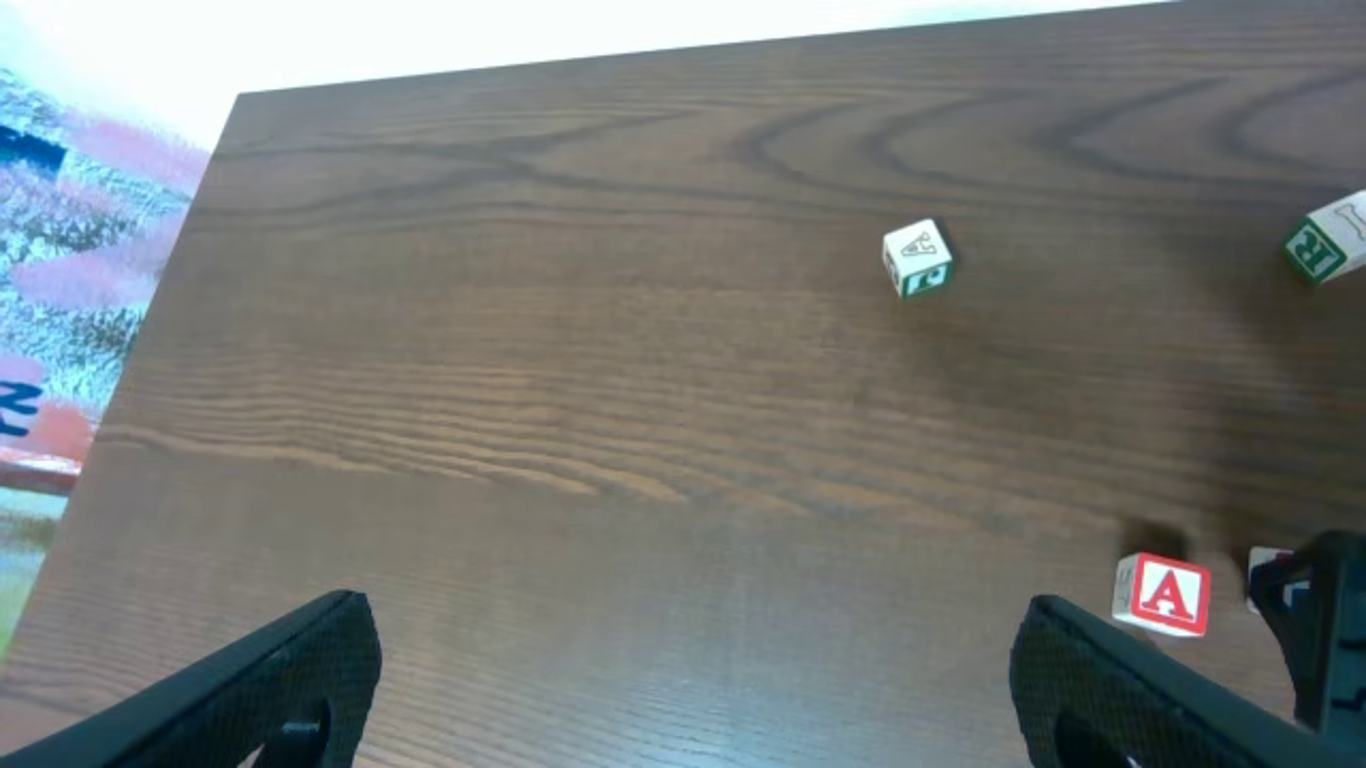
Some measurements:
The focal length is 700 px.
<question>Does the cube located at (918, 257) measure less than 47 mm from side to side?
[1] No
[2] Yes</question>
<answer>[2] Yes</answer>
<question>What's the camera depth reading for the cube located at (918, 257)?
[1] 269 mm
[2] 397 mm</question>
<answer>[2] 397 mm</answer>
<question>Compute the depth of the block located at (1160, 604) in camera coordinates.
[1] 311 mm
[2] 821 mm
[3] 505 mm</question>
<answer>[1] 311 mm</answer>
